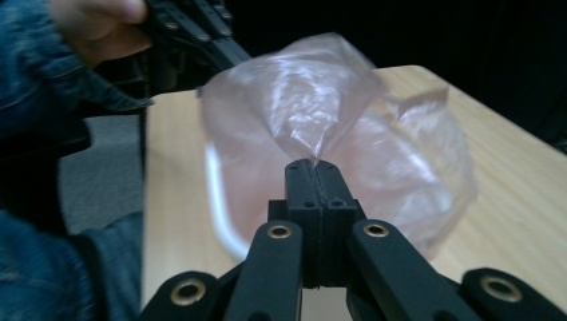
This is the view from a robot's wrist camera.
What's the difference between how far the spot at <400, 70> is and how far the spot at <147, 282> is from the camera?
38.1 cm

Which is nearer in depth, the spot at <55, 126> or the spot at <114, 15>?
the spot at <114, 15>

How much depth separates the spot at <111, 300> from the spot at <193, 162>?
9.8 cm

what is distance of the spot at <107, 221> to the camera
107.4 cm

